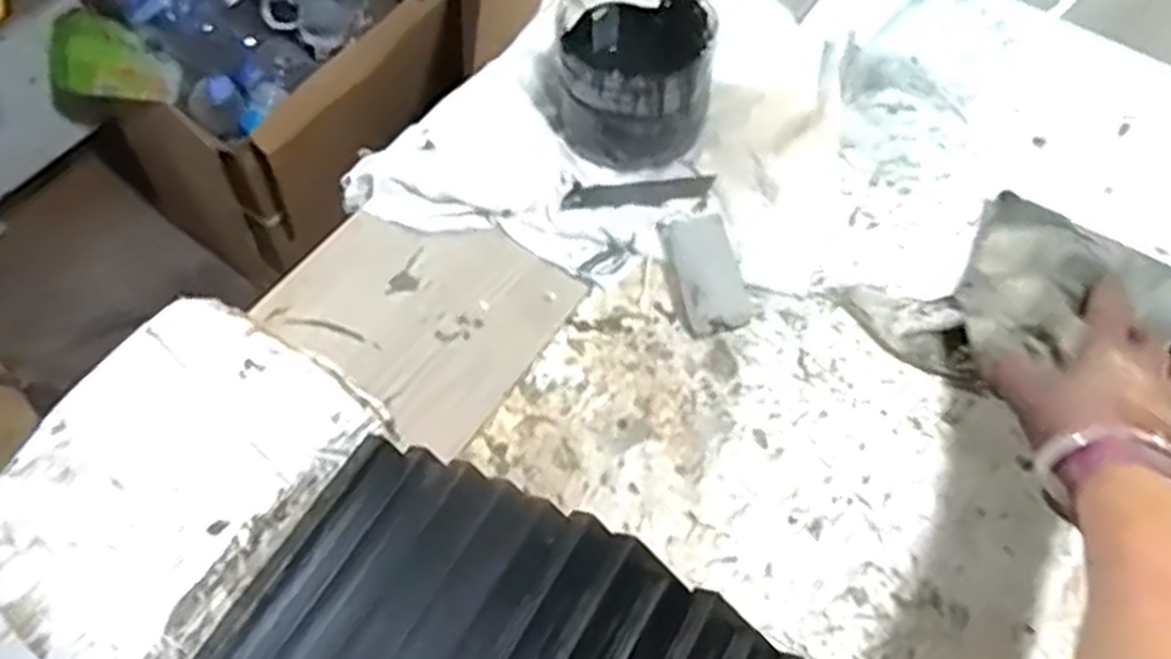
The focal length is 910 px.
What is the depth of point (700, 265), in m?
0.55
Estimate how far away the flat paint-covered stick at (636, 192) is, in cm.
60.1
